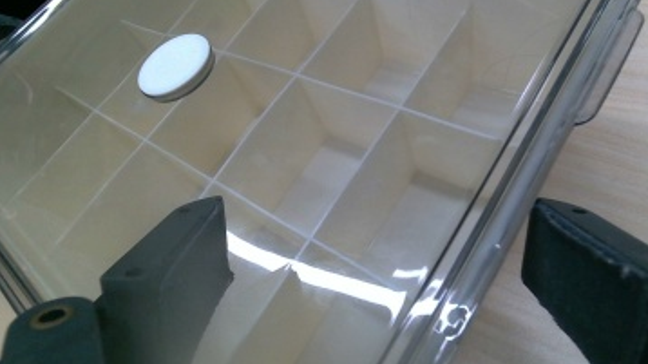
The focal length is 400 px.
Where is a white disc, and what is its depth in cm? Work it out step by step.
Location: (174, 64)
Endpoints: (147, 96), (205, 39)
Apparent span = √((205 - 147)² + (96 - 39)²) = 81 px
Actual span ≈ 3.4 cm
Depth = focal length × actual span / apparent span = 400 × 3.4 / 81 = 16.8 cm
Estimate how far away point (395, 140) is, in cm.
16.6
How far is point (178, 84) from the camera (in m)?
0.157
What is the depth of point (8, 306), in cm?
24.5
